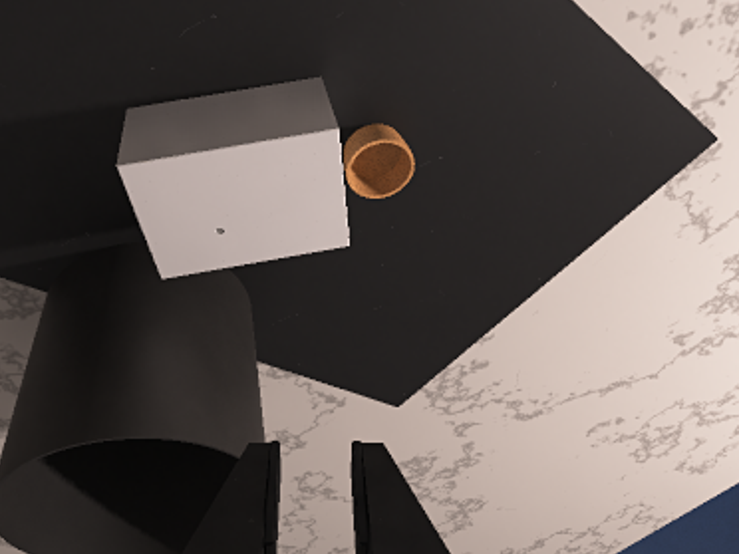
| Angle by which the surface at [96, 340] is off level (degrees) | 89 |
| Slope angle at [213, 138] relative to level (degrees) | 90 |
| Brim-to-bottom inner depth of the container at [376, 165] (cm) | 1.6 |
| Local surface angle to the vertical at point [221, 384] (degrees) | 1 |
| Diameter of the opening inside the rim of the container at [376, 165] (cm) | 3.4 |
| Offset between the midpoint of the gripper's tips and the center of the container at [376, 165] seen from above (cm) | 9.4 |
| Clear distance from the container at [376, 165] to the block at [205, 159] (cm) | 0.6 |
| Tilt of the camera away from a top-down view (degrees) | 46 |
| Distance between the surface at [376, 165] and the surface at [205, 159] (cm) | 11.4 |
